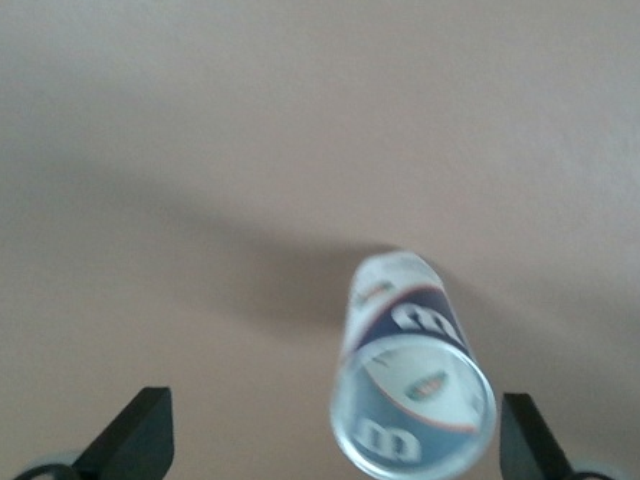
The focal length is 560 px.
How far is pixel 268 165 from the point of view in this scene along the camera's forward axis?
456mm

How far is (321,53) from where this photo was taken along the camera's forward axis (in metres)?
0.43

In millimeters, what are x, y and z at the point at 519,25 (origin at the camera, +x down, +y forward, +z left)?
(-167, 412, -155)

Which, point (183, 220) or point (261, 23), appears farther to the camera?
point (183, 220)

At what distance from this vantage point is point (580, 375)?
1.515 ft

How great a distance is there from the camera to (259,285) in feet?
1.56

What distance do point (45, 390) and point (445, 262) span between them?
14.39 inches

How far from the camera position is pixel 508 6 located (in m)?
0.41

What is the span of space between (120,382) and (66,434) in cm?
7.1

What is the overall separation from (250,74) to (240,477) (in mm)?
350

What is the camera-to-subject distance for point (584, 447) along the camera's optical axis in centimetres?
47.4

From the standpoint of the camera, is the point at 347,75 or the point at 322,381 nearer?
the point at 347,75

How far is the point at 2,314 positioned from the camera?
0.51 metres

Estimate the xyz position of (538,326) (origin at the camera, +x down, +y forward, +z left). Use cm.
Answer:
(7.3, 45.7, -18.4)

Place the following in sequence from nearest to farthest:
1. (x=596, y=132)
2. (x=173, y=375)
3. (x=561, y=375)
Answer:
(x=596, y=132) < (x=561, y=375) < (x=173, y=375)

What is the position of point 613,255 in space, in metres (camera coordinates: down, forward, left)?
(0.013, 0.439, -0.242)

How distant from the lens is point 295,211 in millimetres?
461

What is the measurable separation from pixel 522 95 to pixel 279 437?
0.35m

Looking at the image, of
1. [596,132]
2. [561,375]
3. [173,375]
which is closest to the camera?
[596,132]

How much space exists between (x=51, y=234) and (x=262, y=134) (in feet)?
0.65

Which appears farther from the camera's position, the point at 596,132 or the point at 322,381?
the point at 322,381

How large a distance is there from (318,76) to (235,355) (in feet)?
0.80

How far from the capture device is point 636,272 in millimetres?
440
